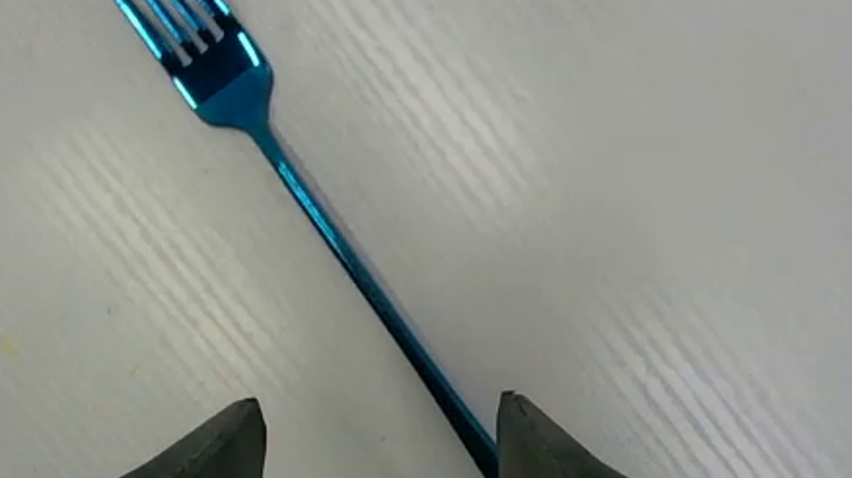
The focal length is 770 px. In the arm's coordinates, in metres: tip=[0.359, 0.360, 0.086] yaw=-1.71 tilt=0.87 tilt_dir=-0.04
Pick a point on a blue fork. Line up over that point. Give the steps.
Blue fork: pixel (214, 63)
Spot straight below the gripper: (411, 383)
Error right in the image ≈ -0.049 m
Error up in the image ≈ 0.084 m
Image right, in the arm's axes = (cos(yaw), sin(yaw)) = (cos(-1.71), sin(-1.71)) = (-0.139, -0.990)
Image up, in the arm's axes = (-sin(yaw), cos(yaw)) = (0.990, -0.139)
Move = error right × image right + error up × image up = -0.049 × (-0.139, -0.990) + 0.084 × (0.990, -0.139) = (0.090, 0.037) m
Target = tip + move = (0.359, 0.360) + (0.090, 0.037) = (0.449, 0.397) m
Distance to move = √(0.090² + 0.037²) = 0.097 m
Lined up before the move (within 0.02 m)? 0.097 ≥ 0.02, so no
